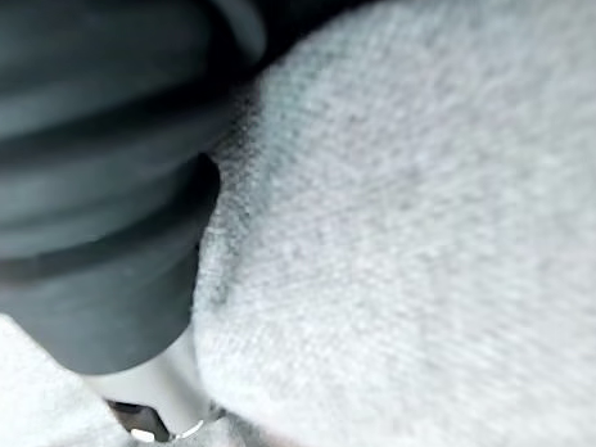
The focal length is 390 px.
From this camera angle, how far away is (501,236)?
7.4 centimetres

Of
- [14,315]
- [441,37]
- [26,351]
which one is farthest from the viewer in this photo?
[26,351]

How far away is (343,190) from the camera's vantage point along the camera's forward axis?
86 millimetres

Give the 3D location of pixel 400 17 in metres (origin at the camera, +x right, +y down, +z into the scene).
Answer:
(0.018, -0.036, 0.071)

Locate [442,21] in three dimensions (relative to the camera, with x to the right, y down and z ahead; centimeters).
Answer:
(2.7, -3.8, 7.8)

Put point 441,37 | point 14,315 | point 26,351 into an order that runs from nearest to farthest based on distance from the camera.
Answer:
point 14,315, point 441,37, point 26,351

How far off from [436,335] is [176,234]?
5.4cm

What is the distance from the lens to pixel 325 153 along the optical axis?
0.09 metres

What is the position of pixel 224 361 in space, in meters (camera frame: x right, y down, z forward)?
(-0.015, 0.028, 0.075)

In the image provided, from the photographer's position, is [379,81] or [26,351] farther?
[26,351]

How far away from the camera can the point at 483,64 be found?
0.251ft

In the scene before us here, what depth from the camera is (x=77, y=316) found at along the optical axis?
0.06m

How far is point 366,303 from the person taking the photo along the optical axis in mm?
83

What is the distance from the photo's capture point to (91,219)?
1.96 inches

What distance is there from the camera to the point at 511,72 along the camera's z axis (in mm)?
75

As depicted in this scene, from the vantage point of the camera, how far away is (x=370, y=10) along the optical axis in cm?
7.9

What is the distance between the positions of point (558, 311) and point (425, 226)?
0.03 metres

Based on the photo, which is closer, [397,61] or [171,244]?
[171,244]

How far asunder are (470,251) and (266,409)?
0.05m

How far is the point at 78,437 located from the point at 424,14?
5.23 inches

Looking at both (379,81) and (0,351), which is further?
(0,351)
